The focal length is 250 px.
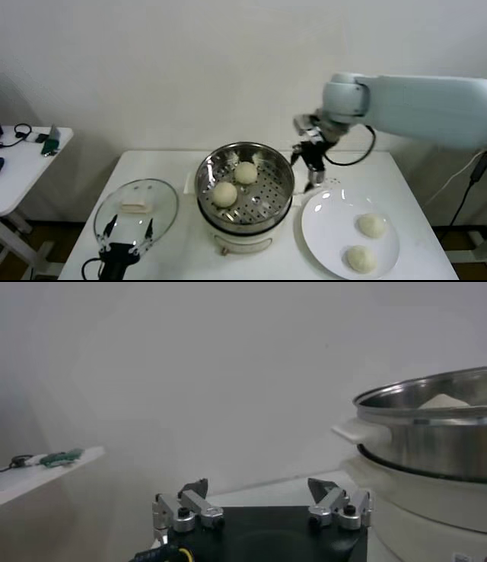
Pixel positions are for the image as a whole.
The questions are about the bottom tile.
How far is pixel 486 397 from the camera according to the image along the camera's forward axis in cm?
41.0

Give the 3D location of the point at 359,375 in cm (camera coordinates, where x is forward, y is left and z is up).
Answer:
(62.4, -28.9, 12.5)

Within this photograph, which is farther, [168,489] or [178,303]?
[168,489]

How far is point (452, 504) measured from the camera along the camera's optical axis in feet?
0.829

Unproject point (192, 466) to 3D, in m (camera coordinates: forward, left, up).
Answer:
(0.688, 0.141, -0.110)

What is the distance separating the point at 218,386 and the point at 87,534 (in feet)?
1.947

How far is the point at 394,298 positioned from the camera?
1.923 feet

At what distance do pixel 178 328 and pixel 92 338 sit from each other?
21.9cm

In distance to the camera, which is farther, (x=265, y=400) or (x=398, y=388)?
(x=265, y=400)

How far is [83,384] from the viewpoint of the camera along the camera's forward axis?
64.5 cm

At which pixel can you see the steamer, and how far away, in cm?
[426, 434], 25.3 cm

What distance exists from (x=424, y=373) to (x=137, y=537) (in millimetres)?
900

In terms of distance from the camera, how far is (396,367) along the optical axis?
61.7cm

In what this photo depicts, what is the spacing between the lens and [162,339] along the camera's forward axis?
617mm

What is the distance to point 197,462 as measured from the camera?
26.97 inches

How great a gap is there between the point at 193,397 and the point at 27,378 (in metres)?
0.433

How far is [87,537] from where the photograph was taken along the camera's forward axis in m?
0.745

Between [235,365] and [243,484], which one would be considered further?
[243,484]
